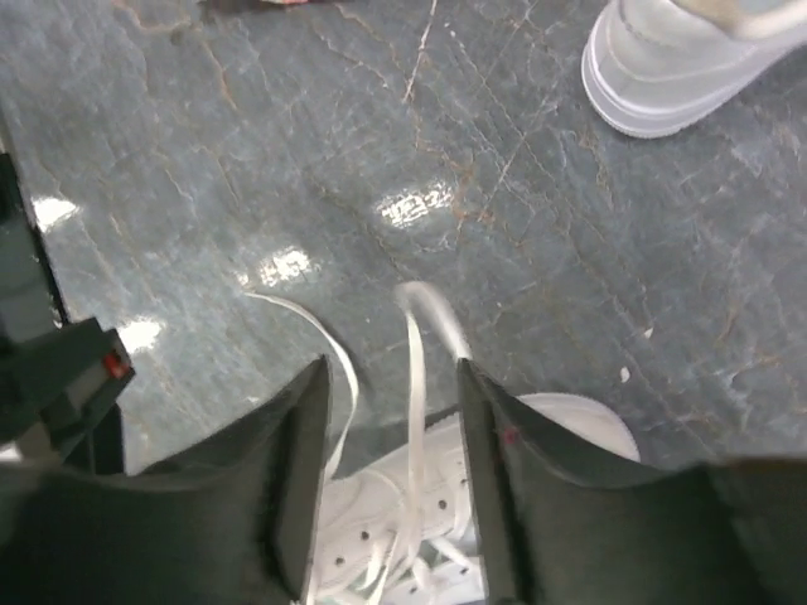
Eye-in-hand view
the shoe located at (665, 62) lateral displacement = Right by 4.4 in
